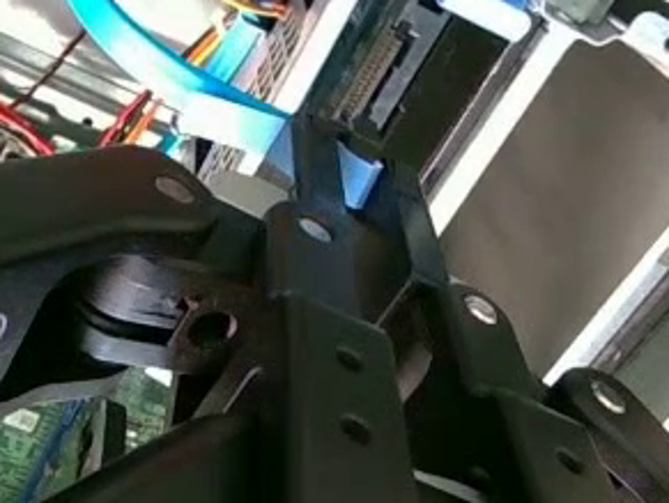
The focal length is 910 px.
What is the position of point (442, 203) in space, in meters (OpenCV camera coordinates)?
(0.022, -0.010, 0.193)

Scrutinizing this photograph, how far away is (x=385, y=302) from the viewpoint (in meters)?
0.131

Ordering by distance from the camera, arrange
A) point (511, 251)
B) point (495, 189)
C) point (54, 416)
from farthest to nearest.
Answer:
1. point (54, 416)
2. point (495, 189)
3. point (511, 251)

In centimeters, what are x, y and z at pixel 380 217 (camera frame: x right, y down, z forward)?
(0.7, -0.5, 14.3)

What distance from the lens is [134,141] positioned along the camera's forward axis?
26.5 centimetres

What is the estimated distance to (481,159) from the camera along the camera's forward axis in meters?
0.188

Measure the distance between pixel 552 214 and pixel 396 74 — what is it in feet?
0.345

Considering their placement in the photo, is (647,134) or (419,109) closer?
(419,109)

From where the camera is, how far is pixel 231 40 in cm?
24.3

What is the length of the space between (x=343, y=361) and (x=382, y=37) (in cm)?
9.9

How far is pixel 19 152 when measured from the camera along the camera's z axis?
0.317 m

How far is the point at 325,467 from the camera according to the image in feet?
0.252

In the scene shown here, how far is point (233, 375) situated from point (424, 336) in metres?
0.030

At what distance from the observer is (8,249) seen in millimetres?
87

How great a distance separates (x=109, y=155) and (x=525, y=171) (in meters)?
0.203

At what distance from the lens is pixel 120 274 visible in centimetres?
10.6

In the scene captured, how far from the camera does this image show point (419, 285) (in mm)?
127

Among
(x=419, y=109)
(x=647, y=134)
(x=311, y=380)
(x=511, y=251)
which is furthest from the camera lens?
(x=511, y=251)

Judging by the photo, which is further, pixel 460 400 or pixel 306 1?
pixel 306 1

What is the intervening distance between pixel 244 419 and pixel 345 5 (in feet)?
0.358

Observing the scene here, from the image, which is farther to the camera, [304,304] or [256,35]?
[256,35]

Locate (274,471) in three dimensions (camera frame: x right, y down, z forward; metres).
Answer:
(-0.005, 0.019, 0.078)
